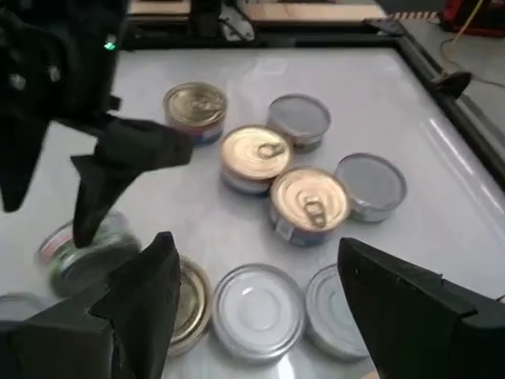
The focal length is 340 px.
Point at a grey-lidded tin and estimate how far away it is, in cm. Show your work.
Position in the image: (258, 308)
Endpoints: (213, 313), (304, 313)
Size in the image = 304 - 213 = 91 px
Actual size: about 8.2 cm
Depth = focal length * actual size / size in the image = 340 * 8.2 / 91 = 30.6 cm
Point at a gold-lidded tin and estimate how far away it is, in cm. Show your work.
Position in the image: (308, 195)
Endpoints: (270, 206), (349, 206)
Size in the image = 349 - 270 = 79 px
Actual size: about 8.4 cm
Depth = focal length * actual size / size in the image = 340 * 8.4 / 79 = 36.2 cm
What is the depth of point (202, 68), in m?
0.568
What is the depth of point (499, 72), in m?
2.187
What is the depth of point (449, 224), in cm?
41.5
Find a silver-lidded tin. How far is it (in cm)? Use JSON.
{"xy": [300, 117], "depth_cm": 46.2}
